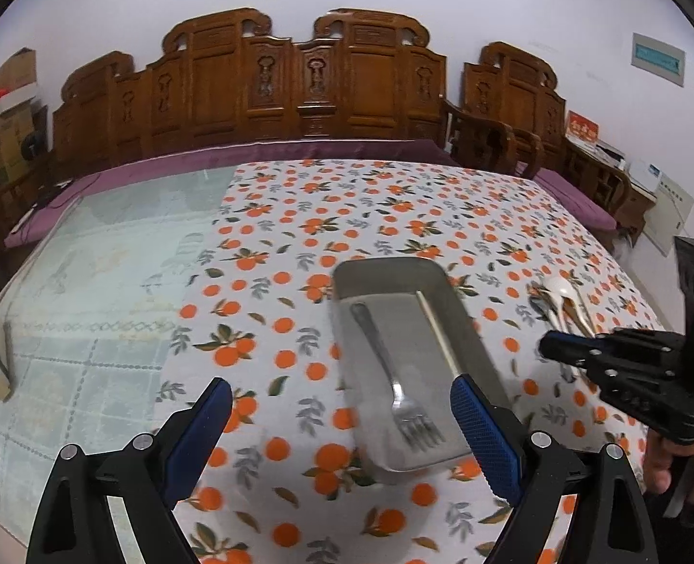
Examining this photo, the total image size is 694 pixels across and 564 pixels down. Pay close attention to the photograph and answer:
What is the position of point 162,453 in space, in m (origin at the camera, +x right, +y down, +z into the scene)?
(-0.052, 0.047, 0.061)

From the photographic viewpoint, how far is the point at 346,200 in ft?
1.69

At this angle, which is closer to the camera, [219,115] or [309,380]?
[309,380]

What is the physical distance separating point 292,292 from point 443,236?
0.26 m

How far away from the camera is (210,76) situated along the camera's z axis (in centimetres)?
98.1

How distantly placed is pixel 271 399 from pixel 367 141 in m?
1.17

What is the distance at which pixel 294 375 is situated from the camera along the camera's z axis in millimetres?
263

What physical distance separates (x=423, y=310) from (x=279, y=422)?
0.643 ft

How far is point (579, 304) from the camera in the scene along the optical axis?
0.36 metres

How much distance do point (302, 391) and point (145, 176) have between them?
3.690 ft

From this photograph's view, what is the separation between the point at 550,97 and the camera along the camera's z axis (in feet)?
3.69

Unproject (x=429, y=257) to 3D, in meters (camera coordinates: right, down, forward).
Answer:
(0.116, -0.036, 0.408)

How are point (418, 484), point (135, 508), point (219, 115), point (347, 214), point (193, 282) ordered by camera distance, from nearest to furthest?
point (135, 508) → point (418, 484) → point (193, 282) → point (347, 214) → point (219, 115)

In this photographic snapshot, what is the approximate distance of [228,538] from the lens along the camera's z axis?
0.15 meters

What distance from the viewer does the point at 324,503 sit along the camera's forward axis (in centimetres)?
17.8

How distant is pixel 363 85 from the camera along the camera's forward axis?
1.10m

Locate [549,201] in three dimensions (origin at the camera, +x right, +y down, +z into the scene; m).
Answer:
(0.552, -0.228, 0.654)

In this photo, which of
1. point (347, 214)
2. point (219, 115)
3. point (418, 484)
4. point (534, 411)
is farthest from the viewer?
point (219, 115)

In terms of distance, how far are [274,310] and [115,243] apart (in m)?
0.36

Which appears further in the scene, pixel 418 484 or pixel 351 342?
pixel 351 342

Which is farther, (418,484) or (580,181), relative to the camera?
(580,181)

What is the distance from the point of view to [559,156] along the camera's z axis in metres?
1.29

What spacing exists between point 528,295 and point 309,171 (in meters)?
0.49
